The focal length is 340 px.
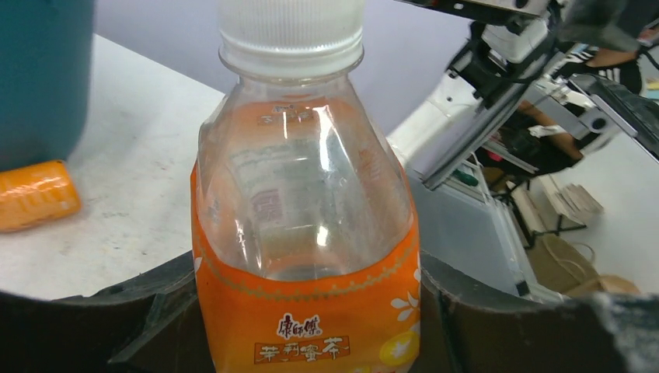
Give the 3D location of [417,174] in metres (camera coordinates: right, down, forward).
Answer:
(0.236, -0.043, 0.882)

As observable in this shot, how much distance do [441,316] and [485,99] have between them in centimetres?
46.6

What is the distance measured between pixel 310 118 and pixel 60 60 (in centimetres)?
36.7

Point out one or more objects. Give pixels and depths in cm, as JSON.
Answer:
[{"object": "orange bottle", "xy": [34, 195], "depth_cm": 35.5}, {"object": "bin", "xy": [40, 78], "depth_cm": 32.0}]

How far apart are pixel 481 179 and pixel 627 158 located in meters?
1.624

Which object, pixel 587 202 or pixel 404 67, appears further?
pixel 587 202

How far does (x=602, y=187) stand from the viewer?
2064mm

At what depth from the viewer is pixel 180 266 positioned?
0.094 m

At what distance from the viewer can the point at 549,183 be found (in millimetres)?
2264

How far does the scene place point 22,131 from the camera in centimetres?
34.9

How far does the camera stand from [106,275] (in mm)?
388

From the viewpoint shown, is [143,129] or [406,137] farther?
[143,129]

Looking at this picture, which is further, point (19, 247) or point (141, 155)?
point (141, 155)

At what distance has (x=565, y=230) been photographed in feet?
7.141

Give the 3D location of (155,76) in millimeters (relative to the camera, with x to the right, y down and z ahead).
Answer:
(-335, -221, 647)

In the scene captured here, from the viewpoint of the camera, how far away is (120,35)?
2.271 ft

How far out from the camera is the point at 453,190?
918mm

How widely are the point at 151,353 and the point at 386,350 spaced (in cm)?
5.1
